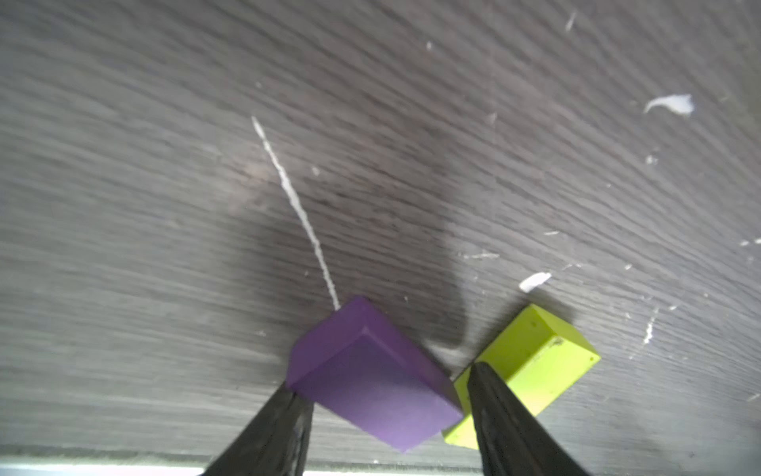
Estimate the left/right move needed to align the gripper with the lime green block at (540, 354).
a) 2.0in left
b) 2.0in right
b
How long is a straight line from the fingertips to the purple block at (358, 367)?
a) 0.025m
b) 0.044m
a
